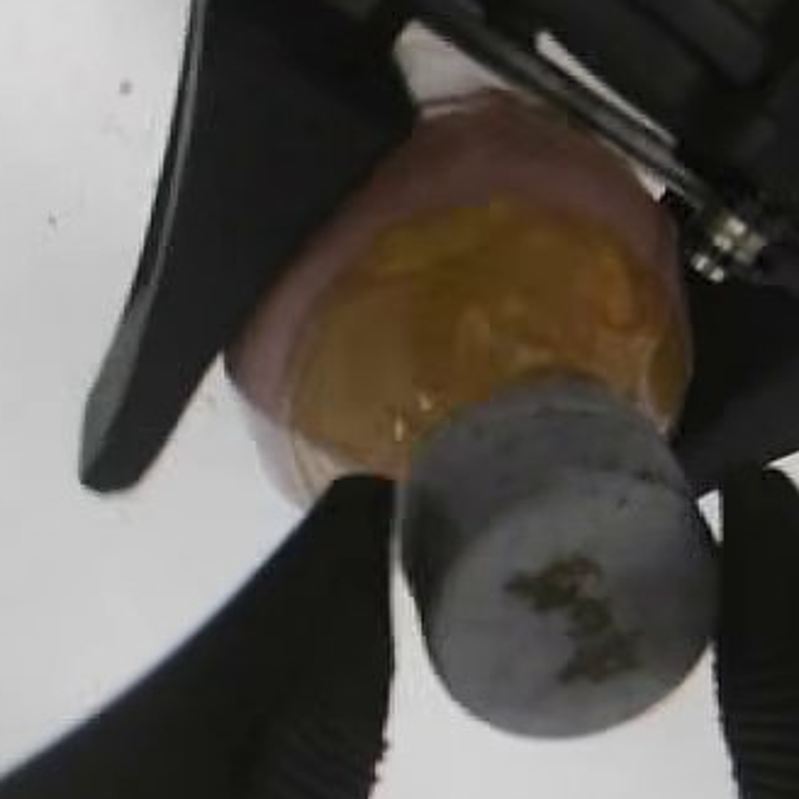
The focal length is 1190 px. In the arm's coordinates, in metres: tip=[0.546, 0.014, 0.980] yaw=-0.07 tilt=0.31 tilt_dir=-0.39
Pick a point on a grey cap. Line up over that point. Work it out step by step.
Grey cap: at (561, 571)
Where the gripper would land: (561, 568)
Gap right in the image ~ -0.005 m
Gap up in the image ~ 0.013 m
Image right, in the arm's axes = (cos(yaw), sin(yaw)) = (cos(-0.07), sin(-0.07)) = (0.998, -0.070)
Image up, in the arm's axes = (-sin(yaw), cos(yaw)) = (0.070, 0.998)
Move = gap right * image right + gap up * image up = -0.005 * (0.998, -0.070) + 0.013 * (0.070, 0.998) = (-0.004, 0.013) m
Target = tip + move = (0.546, 0.014) + (-0.004, 0.013) = (0.542, 0.027) m
Distance to move = sqrt((-0.004)**2 + 0.013**2) = 0.014 m
Lined up before the move (within 0.02 m)? 0.014 < 0.02, so yes
